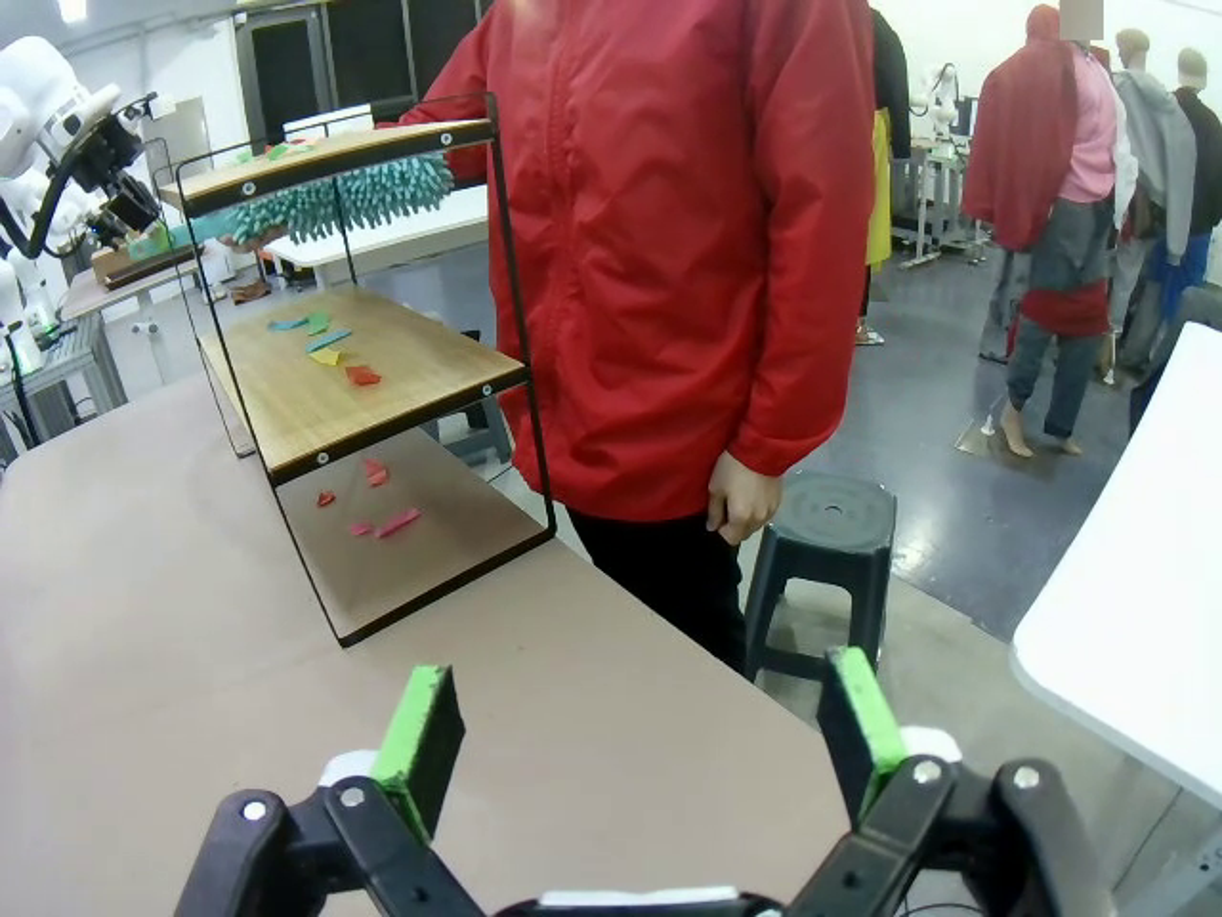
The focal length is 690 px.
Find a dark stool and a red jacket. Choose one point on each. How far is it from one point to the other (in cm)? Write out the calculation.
Dark stool: pixel (829, 533), depth ≈ 126.8 cm
Red jacket: pixel (690, 157), depth ≈ 50.6 cm
Gap across the image ≈ 50.8 cm
Depth gap = 126.8 − 50.6 = 76.2 cm
Straight-line distance = √(gap across the image² + depth gap²) = √(50.8² + 76.2²) = 91.6 cm
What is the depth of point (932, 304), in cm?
341.5
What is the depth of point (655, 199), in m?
0.53
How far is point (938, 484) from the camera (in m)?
2.05
